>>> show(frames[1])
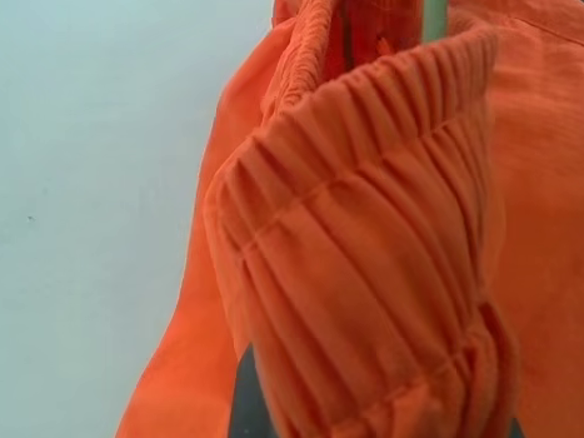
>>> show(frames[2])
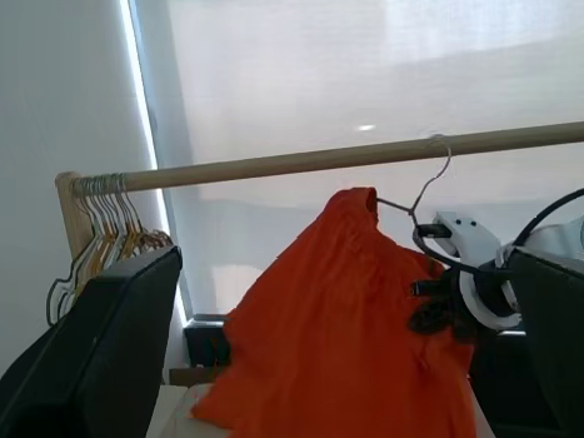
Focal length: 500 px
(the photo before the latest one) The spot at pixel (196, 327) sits 16.4 cm from the camera.
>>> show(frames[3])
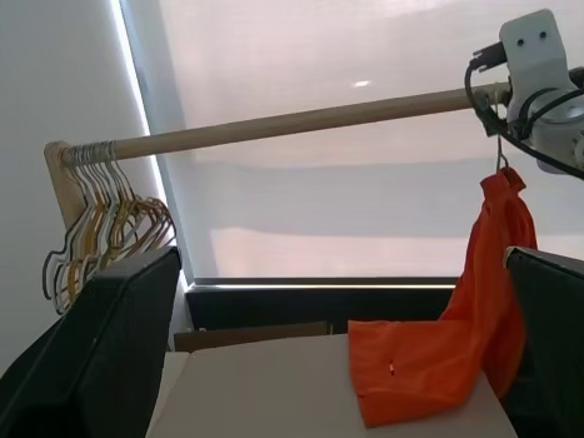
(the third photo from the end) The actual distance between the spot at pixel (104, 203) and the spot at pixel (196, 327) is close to 14.9 cm.
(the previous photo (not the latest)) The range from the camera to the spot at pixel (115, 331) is 7.0 cm.
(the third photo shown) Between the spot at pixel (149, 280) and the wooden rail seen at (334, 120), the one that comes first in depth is the spot at pixel (149, 280).
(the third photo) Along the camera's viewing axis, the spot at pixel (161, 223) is 85.4 cm out.
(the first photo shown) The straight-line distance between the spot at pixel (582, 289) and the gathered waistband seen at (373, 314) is 11.7 cm.
